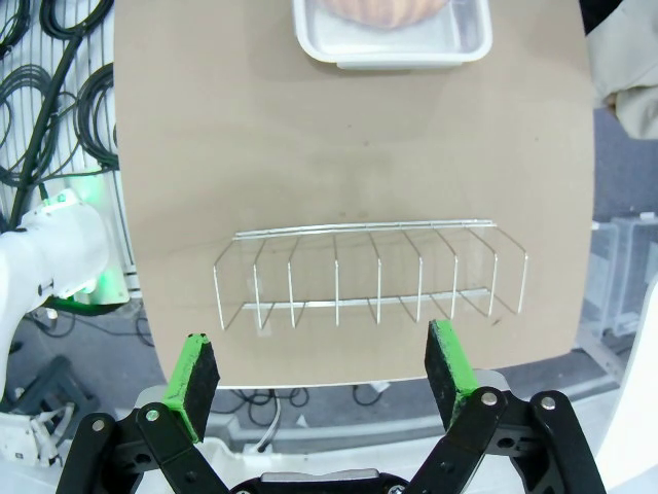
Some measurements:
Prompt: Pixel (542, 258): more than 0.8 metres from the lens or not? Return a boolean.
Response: False

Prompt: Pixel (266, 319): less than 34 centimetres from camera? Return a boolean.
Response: False

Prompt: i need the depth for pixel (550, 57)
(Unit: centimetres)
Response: 36.5 centimetres.

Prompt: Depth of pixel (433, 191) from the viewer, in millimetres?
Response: 413 millimetres.

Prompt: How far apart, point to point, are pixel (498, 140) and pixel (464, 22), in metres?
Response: 0.147 metres.

